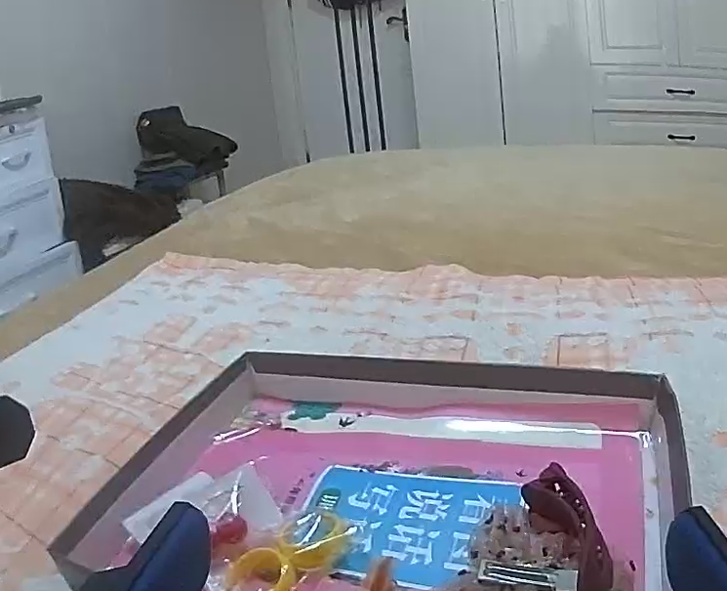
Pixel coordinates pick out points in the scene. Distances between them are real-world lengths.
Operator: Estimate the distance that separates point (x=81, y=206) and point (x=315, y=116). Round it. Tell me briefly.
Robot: It comes to 2.0m.
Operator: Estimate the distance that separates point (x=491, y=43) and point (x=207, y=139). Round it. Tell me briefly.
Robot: It comes to 1.3m.
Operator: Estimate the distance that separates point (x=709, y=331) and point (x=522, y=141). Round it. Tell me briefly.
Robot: It comes to 2.3m.
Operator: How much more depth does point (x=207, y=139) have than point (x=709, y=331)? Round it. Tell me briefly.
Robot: Depth difference is 2.0m.
